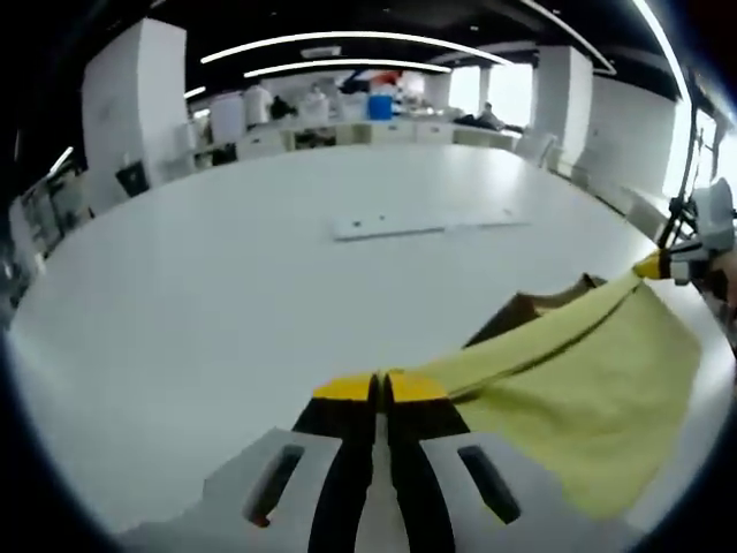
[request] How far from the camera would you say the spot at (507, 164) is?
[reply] 24.9 inches
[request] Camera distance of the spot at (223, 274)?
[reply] 8.4 inches
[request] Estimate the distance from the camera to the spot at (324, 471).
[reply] 1.8 inches
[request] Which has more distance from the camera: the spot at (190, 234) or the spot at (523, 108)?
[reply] the spot at (523, 108)
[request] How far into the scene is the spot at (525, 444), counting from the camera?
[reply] 3.5 inches
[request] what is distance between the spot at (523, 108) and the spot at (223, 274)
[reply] 220.0 inches
